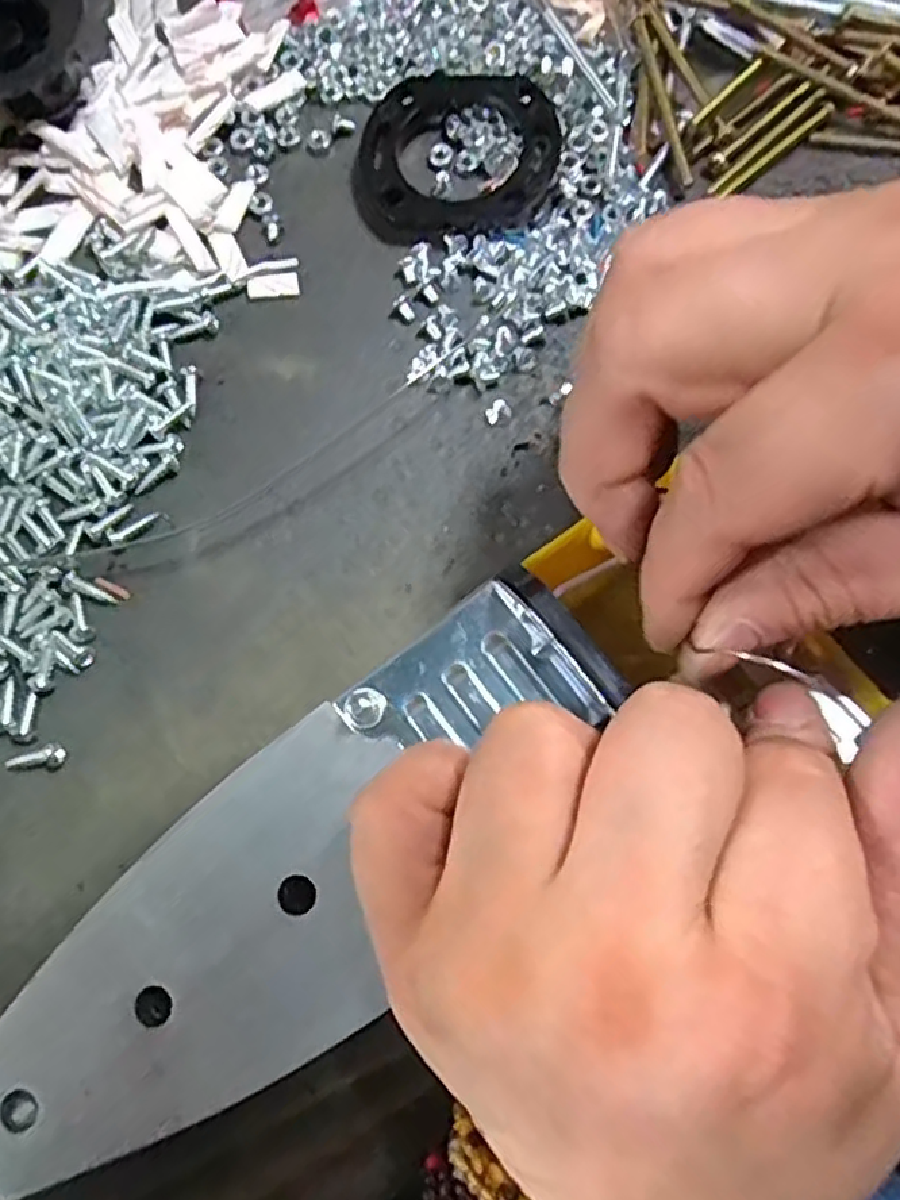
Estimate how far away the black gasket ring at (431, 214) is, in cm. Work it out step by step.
Endpoints: (354, 159), (559, 158)
Physical span ≈ 6.0 cm
Span in pixels = √((559 − 354)² + (159 − 158)²) = 205 px
Focal length ≈ 800 px
Depth = focal length × physical span ÷ span in pixels = 800 × 6.0 ÷ 205 = 23.4 cm
